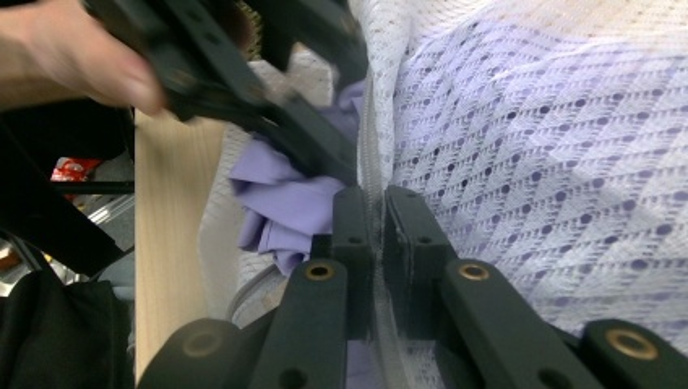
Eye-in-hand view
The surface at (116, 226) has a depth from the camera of 1374 millimetres.
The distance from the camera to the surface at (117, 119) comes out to 1199 millimetres.
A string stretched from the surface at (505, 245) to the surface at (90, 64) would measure 166 millimetres.
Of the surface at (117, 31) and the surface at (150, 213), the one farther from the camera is the surface at (150, 213).
